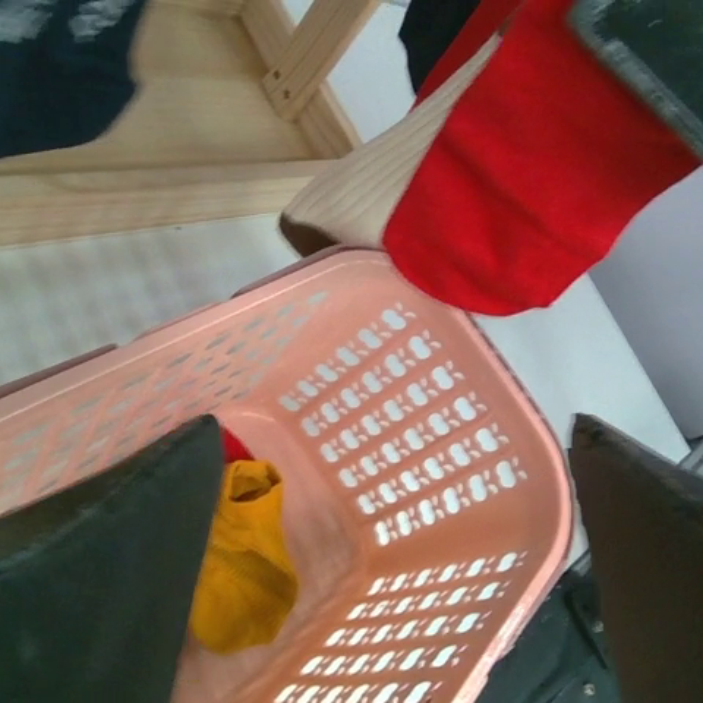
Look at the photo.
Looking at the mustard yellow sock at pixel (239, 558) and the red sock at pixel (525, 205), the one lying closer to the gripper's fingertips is the red sock.
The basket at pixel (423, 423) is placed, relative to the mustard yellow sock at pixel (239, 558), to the right in this shot.
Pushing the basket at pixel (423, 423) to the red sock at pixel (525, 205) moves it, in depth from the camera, closer
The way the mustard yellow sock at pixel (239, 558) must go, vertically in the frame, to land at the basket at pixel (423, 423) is up.
